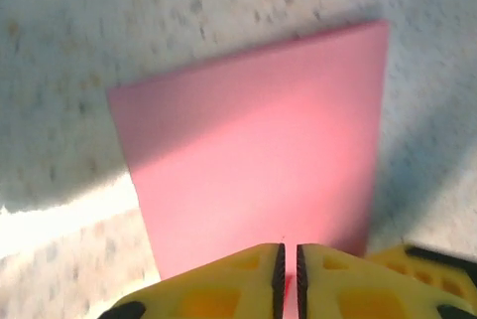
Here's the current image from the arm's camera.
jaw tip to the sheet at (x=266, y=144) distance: 4.5 centimeters
